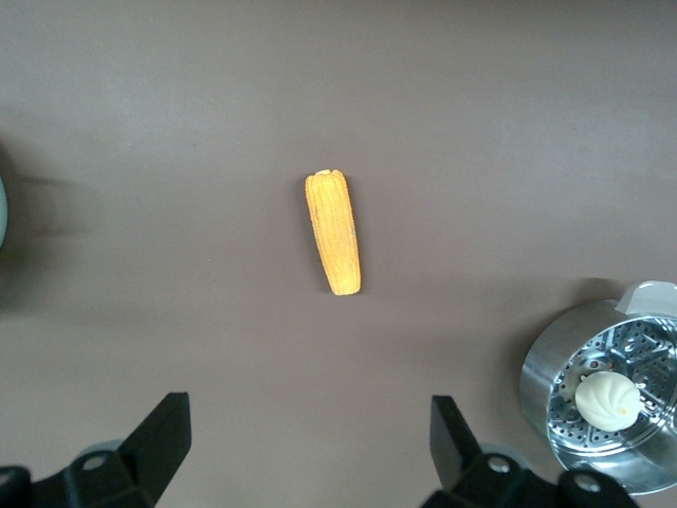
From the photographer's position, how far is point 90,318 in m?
0.539

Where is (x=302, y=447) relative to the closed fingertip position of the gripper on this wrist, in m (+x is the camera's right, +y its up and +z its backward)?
(-0.045, -0.212, -0.415)

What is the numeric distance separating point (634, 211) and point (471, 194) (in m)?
0.220

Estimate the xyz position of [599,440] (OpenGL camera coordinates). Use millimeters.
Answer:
(373, -267, -585)

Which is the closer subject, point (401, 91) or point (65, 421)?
point (401, 91)

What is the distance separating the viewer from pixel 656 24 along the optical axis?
1.625ft

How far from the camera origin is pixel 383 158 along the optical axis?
514mm

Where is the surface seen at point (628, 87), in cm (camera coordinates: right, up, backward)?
(36.0, 21.1, -50.7)

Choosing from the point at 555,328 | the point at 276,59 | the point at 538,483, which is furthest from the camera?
the point at 555,328

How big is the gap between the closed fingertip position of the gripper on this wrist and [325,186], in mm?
342

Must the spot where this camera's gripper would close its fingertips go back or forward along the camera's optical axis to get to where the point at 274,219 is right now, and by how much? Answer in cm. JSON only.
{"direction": "forward", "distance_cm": 36.0}

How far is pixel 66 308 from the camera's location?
1.759ft

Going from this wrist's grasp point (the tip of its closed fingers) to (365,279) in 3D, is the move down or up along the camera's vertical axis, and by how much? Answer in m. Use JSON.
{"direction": "up", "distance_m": 0.028}

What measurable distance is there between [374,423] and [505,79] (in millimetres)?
486

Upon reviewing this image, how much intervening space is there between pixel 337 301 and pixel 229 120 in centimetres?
26.7

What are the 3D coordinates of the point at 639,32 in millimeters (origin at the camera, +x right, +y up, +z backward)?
(364, 273, -496)

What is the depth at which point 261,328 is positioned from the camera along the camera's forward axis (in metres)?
0.548

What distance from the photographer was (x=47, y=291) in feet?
1.744

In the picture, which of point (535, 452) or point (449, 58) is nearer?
point (449, 58)

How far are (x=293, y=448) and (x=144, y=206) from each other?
387 millimetres

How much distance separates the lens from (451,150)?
51.5 centimetres

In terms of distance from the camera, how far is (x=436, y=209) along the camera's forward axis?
52.7cm

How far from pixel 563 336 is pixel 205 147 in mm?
511

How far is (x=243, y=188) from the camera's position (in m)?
0.516

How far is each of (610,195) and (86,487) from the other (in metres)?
0.614

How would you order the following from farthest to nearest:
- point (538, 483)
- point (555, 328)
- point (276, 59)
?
point (555, 328) > point (276, 59) > point (538, 483)
